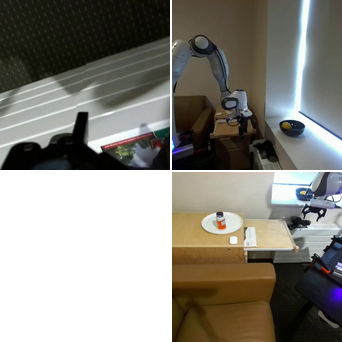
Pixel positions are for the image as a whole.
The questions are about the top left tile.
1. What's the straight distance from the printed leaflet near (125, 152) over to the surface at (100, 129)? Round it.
5 centimetres.
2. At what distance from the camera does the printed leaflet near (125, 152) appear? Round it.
35 centimetres.
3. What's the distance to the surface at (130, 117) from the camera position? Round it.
37 centimetres.
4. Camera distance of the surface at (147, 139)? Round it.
34 centimetres.
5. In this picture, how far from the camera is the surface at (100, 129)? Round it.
37 centimetres.
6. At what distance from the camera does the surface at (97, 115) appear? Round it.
42 centimetres.
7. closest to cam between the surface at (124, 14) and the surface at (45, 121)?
The surface at (45, 121).
